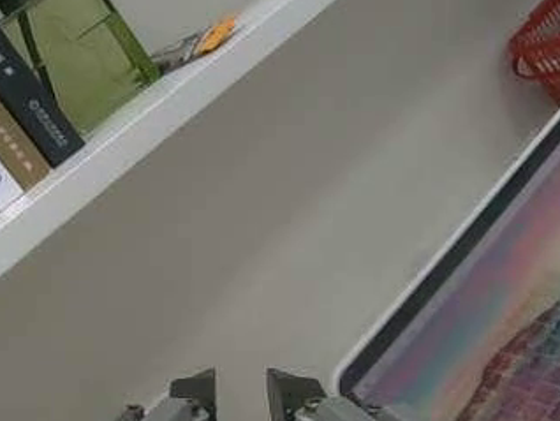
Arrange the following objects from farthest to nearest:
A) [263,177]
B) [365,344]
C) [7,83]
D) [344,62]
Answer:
1. [344,62]
2. [263,177]
3. [7,83]
4. [365,344]

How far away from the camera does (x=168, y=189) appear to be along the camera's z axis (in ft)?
2.04

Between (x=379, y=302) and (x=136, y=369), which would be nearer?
(x=136, y=369)

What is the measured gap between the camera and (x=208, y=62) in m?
0.38

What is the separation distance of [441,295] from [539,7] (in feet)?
2.30

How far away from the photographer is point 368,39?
76.6cm

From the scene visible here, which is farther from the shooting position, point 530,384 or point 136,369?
point 136,369

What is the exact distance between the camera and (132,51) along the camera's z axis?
1.540ft

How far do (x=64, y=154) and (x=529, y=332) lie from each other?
0.27 meters

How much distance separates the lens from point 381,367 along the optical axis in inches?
12.60

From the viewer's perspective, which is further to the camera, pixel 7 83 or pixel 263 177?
pixel 263 177

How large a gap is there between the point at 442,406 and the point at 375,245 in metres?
0.42

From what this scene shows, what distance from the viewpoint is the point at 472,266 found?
0.36 meters

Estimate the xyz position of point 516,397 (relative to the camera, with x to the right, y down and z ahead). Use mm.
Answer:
(126, 101, 384)

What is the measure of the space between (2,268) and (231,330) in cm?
36.3

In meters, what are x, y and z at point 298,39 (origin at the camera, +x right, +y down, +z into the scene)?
(0.017, -0.171, 0.707)

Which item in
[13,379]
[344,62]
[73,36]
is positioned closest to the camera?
[73,36]

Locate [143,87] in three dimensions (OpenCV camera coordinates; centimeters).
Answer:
(-9.5, -8.5, 47.4)

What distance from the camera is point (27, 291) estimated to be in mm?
545

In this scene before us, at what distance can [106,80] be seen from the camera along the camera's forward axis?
1.513 feet

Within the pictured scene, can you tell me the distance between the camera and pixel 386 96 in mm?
777

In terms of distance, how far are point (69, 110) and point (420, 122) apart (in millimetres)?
462

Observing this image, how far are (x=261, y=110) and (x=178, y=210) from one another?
0.442 feet
